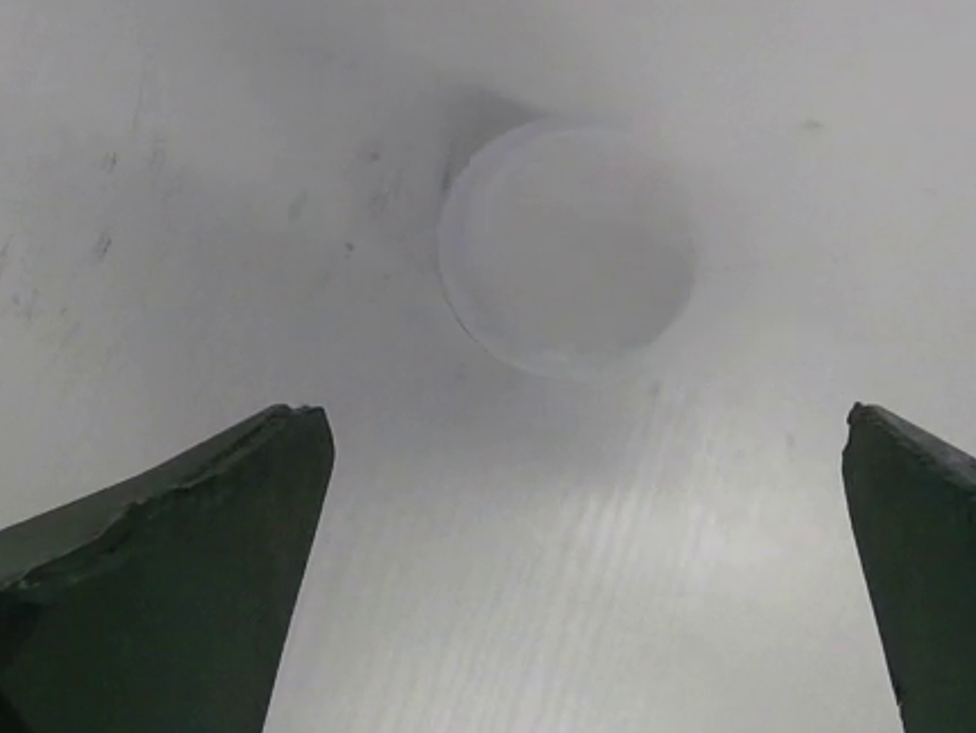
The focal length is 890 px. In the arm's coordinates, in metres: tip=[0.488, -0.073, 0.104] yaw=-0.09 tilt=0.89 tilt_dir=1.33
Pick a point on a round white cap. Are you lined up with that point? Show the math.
Round white cap: at (568, 243)
Where the gripper would land, going straight down: (524, 385)
Gap right in the image: about 0.011 m
Gap up in the image: about 0.037 m
Image right, in the arm's axes = (cos(yaw), sin(yaw)) = (cos(-0.09), sin(-0.09)) = (0.996, -0.090)
Image up, in the arm's axes = (-sin(yaw), cos(yaw)) = (0.090, 0.996)
Move = gap right * image right + gap up * image up = 0.011 * (0.996, -0.090) + 0.037 * (0.090, 0.996) = (0.014, 0.036) m
Target = tip + move = (0.488, -0.073) + (0.014, 0.036) = (0.502, -0.037) m
Distance to move = sqrt(0.014^2 + 0.036^2) = 0.039 m
Lined up (within 0.02 m)? 0.039 >= 0.02, so no
